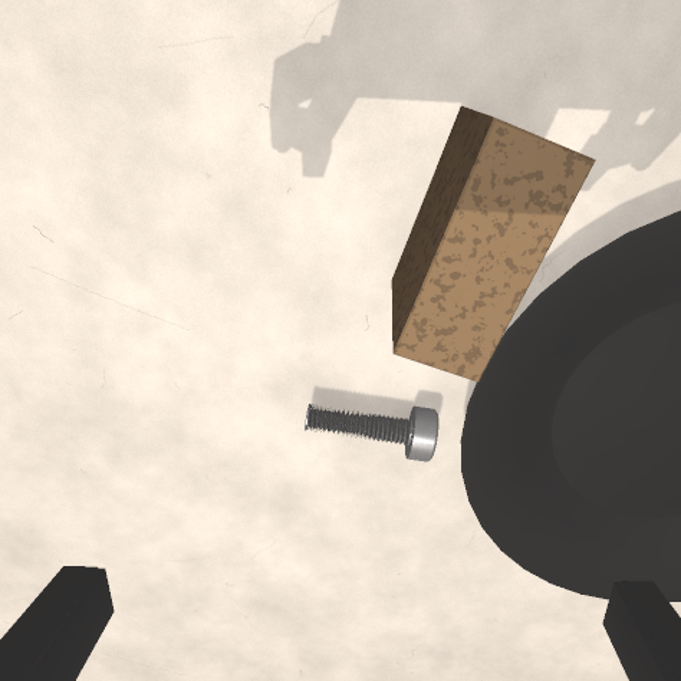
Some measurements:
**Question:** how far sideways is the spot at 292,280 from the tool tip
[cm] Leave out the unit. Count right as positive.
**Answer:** -4.1

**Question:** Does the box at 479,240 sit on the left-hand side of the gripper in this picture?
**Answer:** Nope

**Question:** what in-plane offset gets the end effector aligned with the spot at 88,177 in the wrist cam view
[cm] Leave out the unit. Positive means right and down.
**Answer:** [-13.5, -7.2]

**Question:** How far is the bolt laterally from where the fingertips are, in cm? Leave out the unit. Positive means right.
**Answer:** +0.7

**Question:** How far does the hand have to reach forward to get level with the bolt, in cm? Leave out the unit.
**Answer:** 17.2

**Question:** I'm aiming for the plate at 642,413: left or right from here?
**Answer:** right

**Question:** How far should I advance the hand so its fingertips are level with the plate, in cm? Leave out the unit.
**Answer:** 18.5

